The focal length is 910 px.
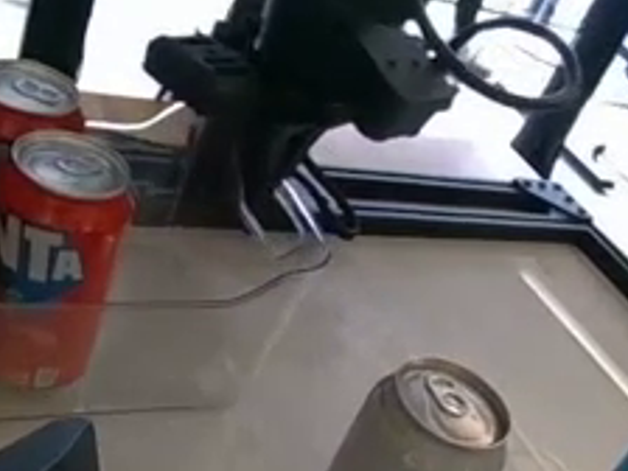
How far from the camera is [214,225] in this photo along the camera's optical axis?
66.2 cm

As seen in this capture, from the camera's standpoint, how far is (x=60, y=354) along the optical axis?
44.4 centimetres

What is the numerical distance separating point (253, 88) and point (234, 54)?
2.9cm

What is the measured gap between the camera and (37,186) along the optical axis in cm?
40.6

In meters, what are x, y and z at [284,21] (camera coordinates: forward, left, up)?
(0.468, 0.015, 0.108)

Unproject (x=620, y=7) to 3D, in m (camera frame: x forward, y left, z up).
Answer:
(2.804, -0.922, 0.684)

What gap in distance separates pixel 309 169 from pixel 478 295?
0.175 m

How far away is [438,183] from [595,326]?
0.638 feet

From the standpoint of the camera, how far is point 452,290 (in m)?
0.724

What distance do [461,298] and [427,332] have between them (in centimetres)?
6.9

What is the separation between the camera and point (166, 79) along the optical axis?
0.446 metres

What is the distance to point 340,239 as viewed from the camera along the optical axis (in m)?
0.720

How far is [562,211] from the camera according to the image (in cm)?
89.9

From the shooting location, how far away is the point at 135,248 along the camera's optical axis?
0.612 meters

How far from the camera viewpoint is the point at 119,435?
0.473 m

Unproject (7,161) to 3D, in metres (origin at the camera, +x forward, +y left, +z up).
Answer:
(0.418, 0.141, 0.034)

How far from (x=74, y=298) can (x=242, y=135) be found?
133 mm

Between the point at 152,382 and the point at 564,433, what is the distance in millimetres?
295
